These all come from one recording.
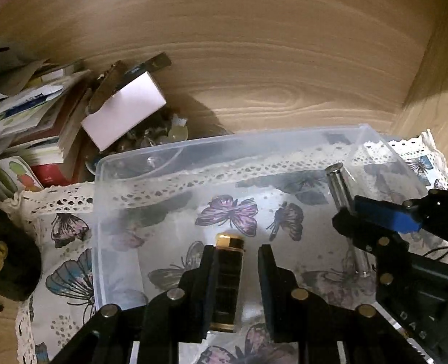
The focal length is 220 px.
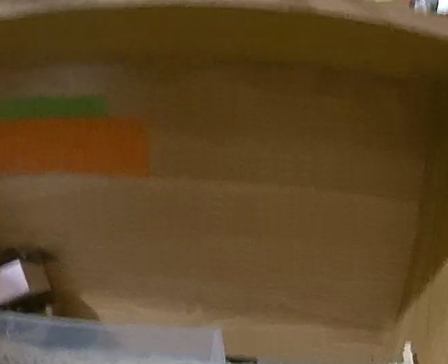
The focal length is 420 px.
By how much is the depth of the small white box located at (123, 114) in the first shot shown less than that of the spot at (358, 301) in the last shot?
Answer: 31.1 cm.
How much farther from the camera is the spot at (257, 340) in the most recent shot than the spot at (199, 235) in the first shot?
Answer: 29.5 cm.
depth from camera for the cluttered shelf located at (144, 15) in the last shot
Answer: 25.6 cm.
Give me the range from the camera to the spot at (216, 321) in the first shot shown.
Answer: 12.7 cm.
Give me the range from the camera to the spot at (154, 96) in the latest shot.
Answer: 44.5 cm.
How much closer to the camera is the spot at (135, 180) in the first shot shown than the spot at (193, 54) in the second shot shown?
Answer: 22.9 cm.
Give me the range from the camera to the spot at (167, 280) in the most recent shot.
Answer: 47.1 cm.
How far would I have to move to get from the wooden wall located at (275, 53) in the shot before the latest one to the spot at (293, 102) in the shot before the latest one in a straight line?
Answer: 8.1 cm.
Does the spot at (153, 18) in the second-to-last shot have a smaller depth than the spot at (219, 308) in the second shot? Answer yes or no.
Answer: Yes.
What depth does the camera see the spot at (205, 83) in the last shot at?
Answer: 44.3 cm.
